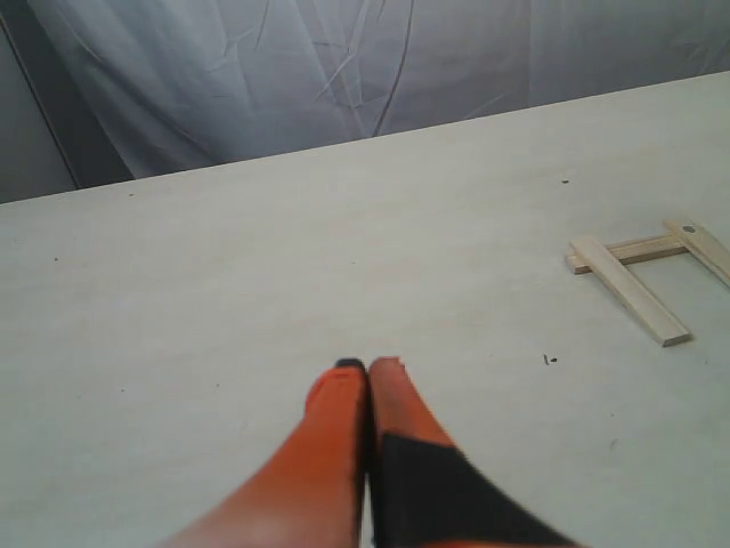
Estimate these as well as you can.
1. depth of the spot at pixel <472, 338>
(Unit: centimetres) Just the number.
37.7
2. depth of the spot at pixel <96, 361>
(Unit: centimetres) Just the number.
40.6
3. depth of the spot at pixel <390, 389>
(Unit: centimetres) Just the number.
10.0
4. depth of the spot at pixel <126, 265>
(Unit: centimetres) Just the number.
50.9
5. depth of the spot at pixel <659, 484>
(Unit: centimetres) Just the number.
27.9
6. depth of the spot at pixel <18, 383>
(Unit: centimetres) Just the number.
39.8
